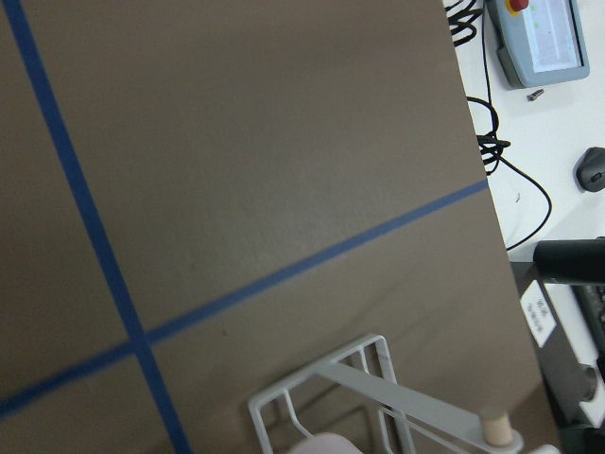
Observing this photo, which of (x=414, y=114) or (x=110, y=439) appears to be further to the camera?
(x=414, y=114)

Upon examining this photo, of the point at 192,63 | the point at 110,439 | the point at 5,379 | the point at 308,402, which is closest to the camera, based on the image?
the point at 5,379

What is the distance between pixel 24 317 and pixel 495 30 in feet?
2.340

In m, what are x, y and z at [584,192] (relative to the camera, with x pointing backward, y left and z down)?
(-0.807, -0.520, -0.061)

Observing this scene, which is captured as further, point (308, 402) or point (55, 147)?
point (308, 402)

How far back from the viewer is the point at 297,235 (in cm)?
36.2

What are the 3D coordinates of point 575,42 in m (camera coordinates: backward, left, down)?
(-0.757, -0.473, -0.319)

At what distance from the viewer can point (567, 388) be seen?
0.617 metres

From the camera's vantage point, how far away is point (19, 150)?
264mm

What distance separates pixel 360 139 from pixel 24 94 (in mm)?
262

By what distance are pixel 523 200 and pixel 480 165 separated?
0.267 metres

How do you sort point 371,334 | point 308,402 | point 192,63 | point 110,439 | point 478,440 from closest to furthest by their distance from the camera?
point 478,440
point 110,439
point 192,63
point 308,402
point 371,334

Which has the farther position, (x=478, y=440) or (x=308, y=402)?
(x=308, y=402)

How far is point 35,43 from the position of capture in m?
0.271

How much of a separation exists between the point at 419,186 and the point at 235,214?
0.656 ft

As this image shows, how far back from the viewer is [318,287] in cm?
36.9

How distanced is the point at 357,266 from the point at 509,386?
0.843 feet

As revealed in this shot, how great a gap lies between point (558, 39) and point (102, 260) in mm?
788

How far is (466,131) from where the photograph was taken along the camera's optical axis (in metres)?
0.481

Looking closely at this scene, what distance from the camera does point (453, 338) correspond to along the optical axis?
1.480 feet

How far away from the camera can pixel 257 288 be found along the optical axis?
34.0cm

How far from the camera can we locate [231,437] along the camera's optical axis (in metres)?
0.322

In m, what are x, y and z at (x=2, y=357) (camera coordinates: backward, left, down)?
(-0.254, 0.176, 0.077)
